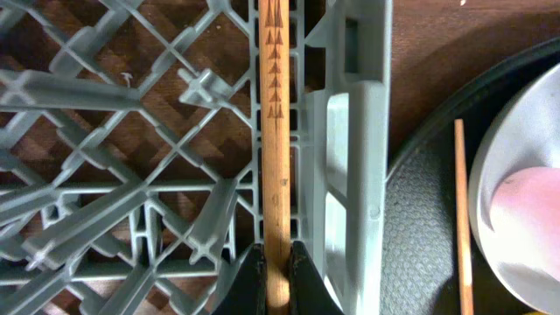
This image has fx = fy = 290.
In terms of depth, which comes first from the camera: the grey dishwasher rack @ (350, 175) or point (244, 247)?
The grey dishwasher rack @ (350, 175) is nearer.
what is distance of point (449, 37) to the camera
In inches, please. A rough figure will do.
Roughly 7 in.
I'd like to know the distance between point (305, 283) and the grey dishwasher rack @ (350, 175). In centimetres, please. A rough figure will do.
That's roughly 4 cm.
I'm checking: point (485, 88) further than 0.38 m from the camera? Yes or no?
no
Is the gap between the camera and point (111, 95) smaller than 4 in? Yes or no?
no
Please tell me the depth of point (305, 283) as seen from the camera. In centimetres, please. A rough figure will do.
I'd estimate 7 cm.
